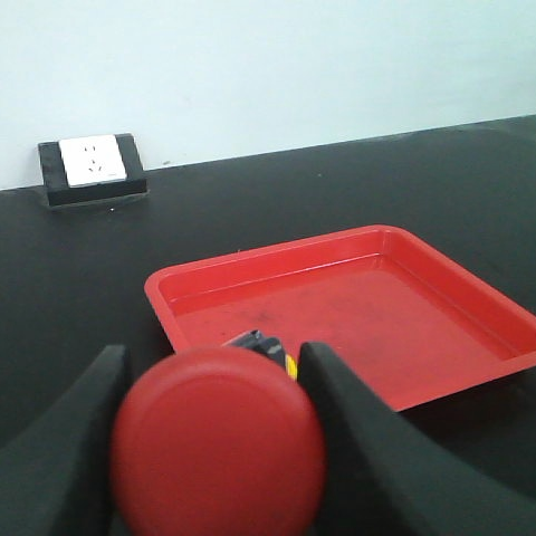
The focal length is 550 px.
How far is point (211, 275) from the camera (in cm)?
60.9
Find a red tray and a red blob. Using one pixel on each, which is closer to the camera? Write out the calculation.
Red tray: pixel (421, 328), depth: about 55.6 cm
Red blob: pixel (217, 449), depth: about 8.2 cm
Comparison: 8.2 < 55.6
Closer: red blob
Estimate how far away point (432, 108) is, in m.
1.101
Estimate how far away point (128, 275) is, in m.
0.650
